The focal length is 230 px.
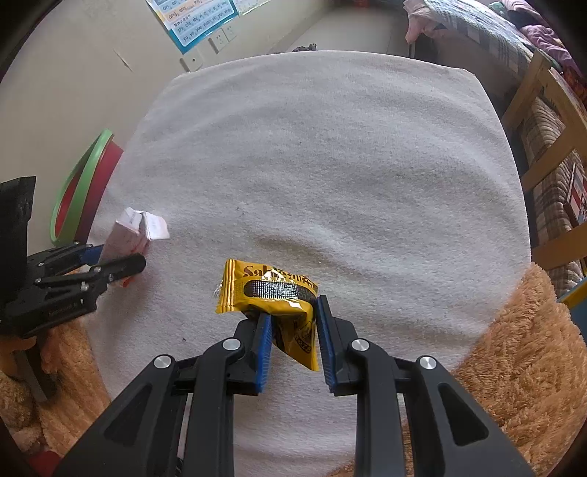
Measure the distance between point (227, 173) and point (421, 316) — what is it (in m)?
0.204

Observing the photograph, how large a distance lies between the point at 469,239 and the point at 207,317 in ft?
0.714

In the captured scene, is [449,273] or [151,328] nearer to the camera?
[449,273]

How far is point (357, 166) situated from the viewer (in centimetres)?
17.3

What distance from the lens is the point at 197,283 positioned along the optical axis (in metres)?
0.176

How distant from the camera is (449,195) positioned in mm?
150

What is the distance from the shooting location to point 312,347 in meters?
0.106

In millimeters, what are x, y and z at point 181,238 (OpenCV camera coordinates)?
(-105, -9, 192)

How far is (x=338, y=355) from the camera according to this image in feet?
0.243

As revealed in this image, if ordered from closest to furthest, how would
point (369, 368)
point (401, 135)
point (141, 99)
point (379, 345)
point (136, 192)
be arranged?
1. point (369, 368)
2. point (379, 345)
3. point (401, 135)
4. point (136, 192)
5. point (141, 99)

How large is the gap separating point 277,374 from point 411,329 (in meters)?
0.099

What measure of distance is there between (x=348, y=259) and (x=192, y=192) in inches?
6.33

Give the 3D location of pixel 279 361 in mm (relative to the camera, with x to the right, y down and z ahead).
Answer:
(-10, 81, 146)

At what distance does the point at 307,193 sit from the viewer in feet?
0.577

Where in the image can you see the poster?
(198, 18)

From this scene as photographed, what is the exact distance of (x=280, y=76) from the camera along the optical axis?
9.04 inches

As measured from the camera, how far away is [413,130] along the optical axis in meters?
0.172

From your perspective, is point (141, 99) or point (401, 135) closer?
point (401, 135)
